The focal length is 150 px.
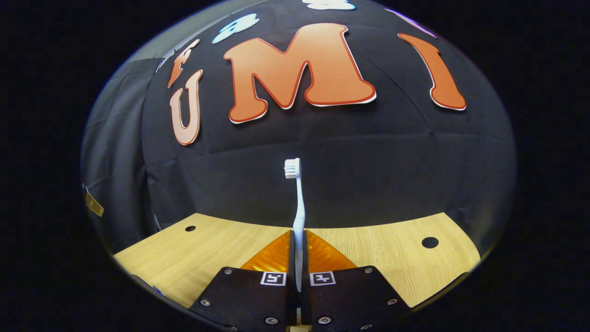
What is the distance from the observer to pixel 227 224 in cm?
51.8

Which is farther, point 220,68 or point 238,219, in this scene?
point 238,219

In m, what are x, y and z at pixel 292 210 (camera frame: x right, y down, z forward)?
(-0.012, 0.139, 0.432)

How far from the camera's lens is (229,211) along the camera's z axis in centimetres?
52.4

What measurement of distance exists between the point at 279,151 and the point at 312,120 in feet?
0.393

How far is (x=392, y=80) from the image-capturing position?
0.692 ft

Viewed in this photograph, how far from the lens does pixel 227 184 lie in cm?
46.3

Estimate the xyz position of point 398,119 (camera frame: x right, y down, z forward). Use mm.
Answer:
(220, -125, 248)

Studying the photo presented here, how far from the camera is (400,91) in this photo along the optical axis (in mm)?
217

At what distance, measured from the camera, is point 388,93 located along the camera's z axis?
229 mm

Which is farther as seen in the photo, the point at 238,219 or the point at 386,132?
the point at 238,219

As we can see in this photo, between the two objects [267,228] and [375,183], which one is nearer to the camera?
[375,183]

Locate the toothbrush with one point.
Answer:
(298, 203)

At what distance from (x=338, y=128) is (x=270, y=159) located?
188 millimetres

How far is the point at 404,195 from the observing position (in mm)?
315

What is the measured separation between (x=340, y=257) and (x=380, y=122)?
0.976ft

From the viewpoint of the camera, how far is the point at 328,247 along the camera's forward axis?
0.347 feet

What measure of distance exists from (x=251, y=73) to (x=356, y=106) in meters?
0.269
